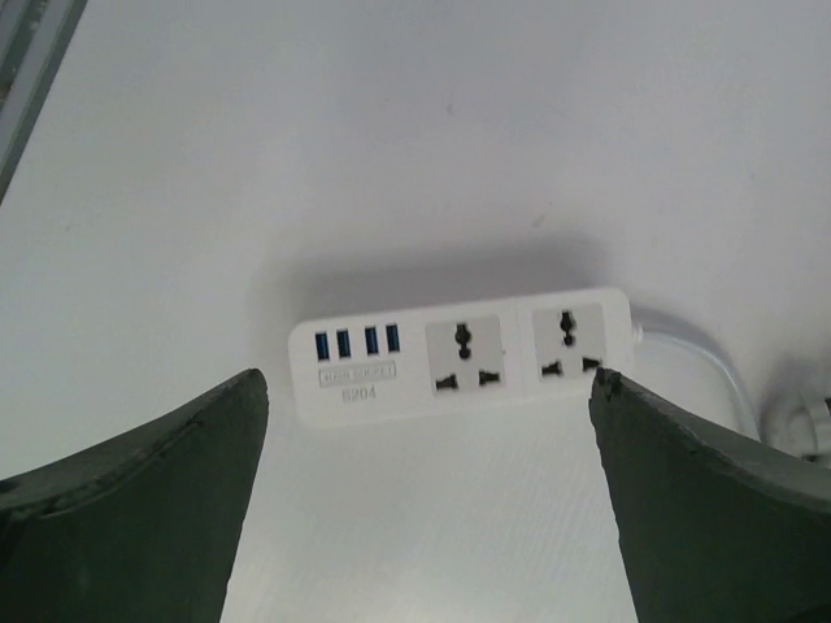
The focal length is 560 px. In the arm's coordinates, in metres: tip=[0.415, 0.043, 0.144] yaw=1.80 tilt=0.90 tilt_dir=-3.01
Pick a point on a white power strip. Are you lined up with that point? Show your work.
White power strip: at (452, 357)
Spot straight below the gripper: (403, 356)
Gap right in the picture ~ 0.021 m
Gap up in the picture ~ -0.001 m
Picture right, in the arm's axes = (cos(yaw), sin(yaw)) = (cos(1.80), sin(1.80)) = (-0.227, 0.974)
Picture up, in the arm's axes = (-sin(yaw), cos(yaw)) = (-0.974, -0.227)
Move = gap right * picture right + gap up * picture up = 0.021 * (-0.227, 0.974) + (-0.001) * (-0.974, -0.227) = (-0.004, 0.021) m
Target = tip + move = (0.415, 0.043) + (-0.004, 0.021) = (0.411, 0.064) m
Length of the move = sqrt((-0.004)**2 + 0.021**2) = 0.021 m
Lined up (within 0.02 m)? 0.021 >= 0.02, so no
